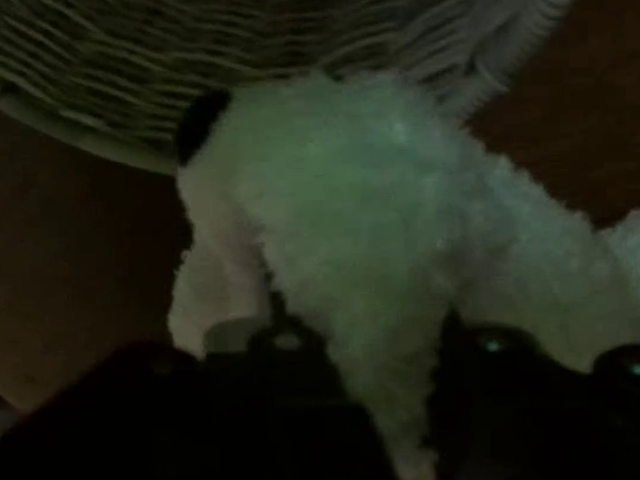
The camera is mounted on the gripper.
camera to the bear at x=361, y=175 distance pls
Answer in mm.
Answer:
174 mm
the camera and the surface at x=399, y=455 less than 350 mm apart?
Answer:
yes
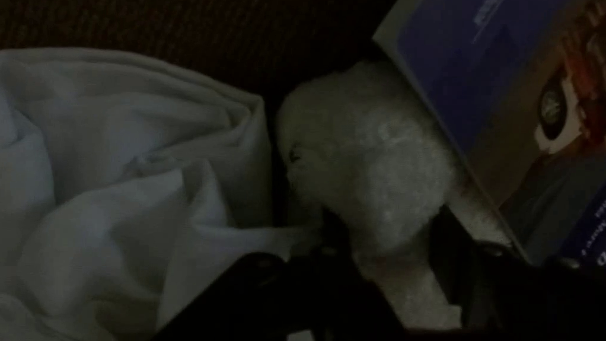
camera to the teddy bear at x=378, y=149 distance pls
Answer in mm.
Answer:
140 mm
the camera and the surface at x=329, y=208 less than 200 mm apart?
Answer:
yes
